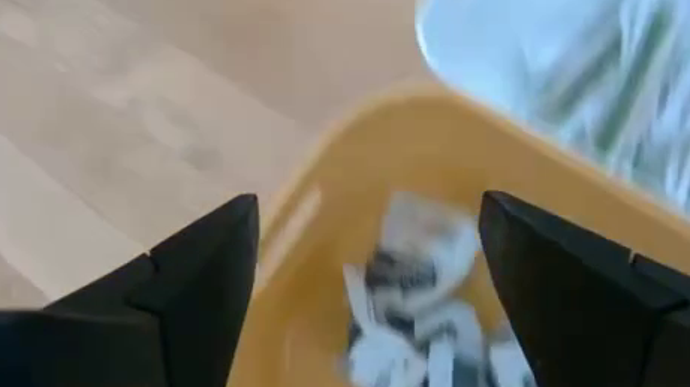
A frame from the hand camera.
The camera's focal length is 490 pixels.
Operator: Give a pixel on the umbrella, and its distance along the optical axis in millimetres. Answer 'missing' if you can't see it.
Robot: missing
